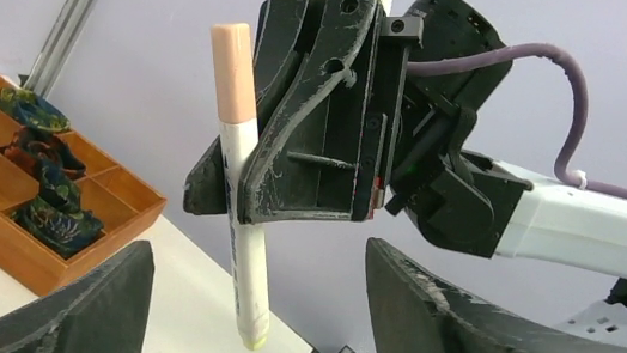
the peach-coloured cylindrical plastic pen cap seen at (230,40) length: 3.0 cm
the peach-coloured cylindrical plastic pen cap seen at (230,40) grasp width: 1.2 cm
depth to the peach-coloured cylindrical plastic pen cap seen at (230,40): 14.0 cm
